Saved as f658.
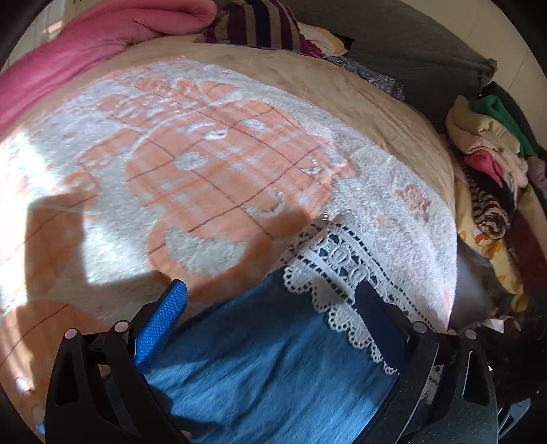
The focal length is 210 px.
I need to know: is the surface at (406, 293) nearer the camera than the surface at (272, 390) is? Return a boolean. false
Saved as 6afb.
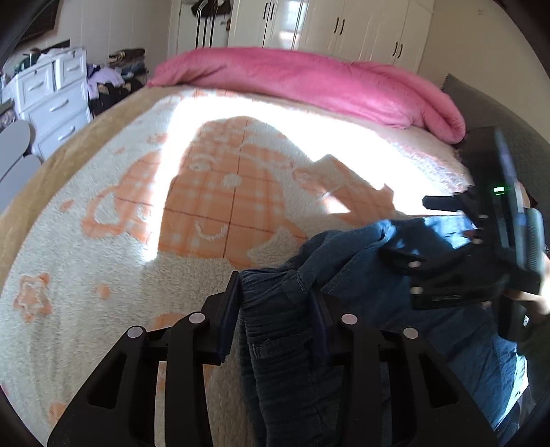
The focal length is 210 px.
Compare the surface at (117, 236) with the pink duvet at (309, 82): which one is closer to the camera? The surface at (117, 236) is the nearer one.
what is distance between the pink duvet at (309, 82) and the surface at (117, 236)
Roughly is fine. 66 centimetres or so.
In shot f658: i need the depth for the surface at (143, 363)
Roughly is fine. 5 centimetres.
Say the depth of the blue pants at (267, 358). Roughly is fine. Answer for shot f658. Maybe 9 centimetres.
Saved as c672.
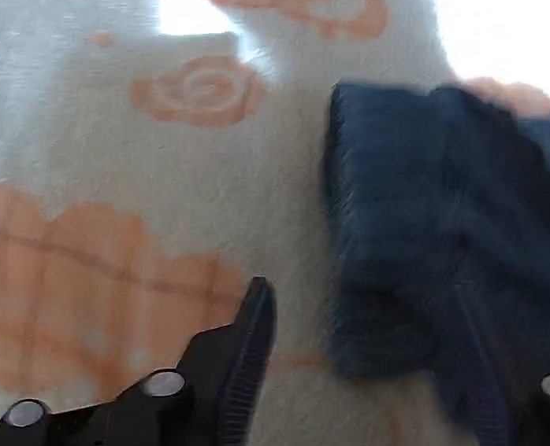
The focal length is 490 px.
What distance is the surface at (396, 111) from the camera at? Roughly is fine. I'd estimate 19 centimetres.
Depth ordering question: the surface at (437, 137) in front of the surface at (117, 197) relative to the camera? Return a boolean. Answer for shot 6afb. false
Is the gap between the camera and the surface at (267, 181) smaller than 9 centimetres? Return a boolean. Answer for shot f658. false
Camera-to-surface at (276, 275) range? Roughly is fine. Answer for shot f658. The camera is 11 centimetres from the surface at (276, 275).
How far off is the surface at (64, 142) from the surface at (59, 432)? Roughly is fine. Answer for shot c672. approx 17 centimetres
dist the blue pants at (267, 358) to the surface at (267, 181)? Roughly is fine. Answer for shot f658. Best guess: 13 centimetres.
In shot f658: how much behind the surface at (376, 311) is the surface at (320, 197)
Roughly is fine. The surface at (320, 197) is 10 centimetres farther back.
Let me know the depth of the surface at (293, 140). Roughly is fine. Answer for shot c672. About 23 centimetres from the camera.
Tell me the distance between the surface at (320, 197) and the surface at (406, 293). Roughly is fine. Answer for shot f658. About 11 centimetres, straight-line.
